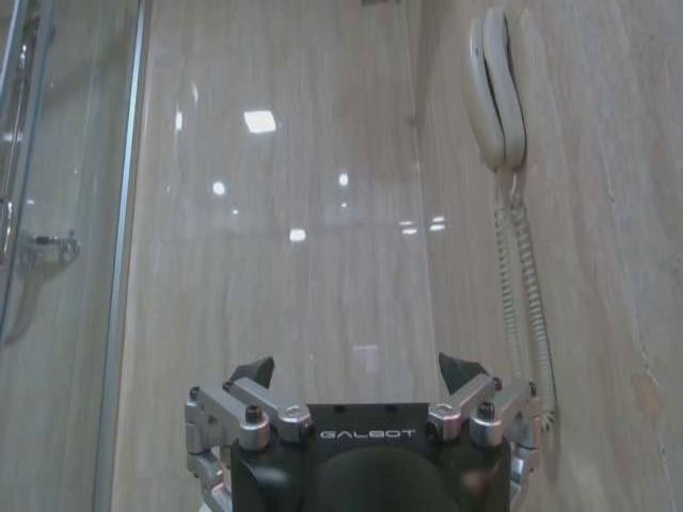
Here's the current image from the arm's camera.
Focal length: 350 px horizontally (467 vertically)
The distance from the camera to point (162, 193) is 33.2 inches.
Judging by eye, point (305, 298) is 30.3 inches from the camera.
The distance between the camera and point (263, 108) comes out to 34.3 inches.
